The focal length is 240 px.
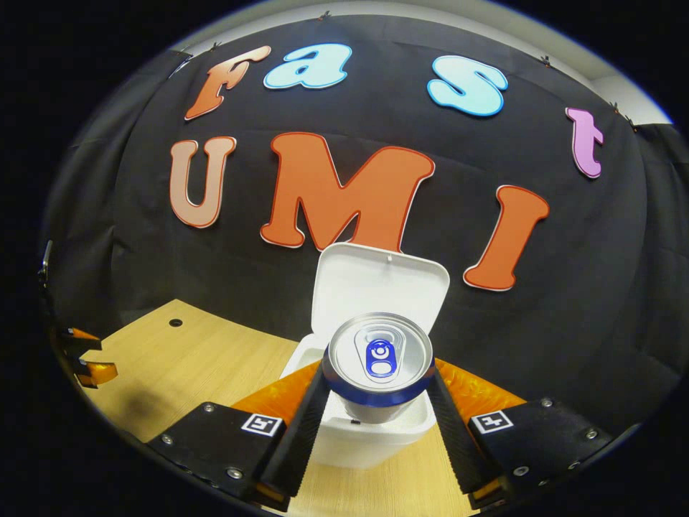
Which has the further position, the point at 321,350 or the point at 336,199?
the point at 336,199

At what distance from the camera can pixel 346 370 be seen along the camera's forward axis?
0.103 metres

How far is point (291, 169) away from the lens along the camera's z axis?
17.28 inches

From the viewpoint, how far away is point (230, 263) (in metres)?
0.580

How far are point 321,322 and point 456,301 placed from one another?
1.142 feet

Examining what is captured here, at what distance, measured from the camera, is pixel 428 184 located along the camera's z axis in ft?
1.338

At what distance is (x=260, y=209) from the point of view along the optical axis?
0.492 metres

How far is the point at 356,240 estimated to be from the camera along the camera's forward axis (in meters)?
0.477

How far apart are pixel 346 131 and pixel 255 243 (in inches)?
13.85

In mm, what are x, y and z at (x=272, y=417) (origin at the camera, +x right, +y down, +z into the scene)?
(-33, 73, 70)

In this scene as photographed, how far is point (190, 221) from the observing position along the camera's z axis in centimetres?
55.2

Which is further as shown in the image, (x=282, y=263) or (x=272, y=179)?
(x=282, y=263)

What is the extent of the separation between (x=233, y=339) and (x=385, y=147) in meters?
0.705

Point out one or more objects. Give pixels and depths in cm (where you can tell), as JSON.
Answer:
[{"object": "white bin", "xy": [372, 434]}, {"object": "desktop", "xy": [200, 352], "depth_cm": 50.9}, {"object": "blue pop can", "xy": [377, 362], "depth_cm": 10.4}]

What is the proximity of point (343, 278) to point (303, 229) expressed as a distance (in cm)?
23.3

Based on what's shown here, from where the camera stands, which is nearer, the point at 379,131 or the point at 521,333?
the point at 379,131

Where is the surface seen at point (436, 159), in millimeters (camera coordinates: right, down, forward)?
(173, -224, 387)

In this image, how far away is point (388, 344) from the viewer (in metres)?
0.111
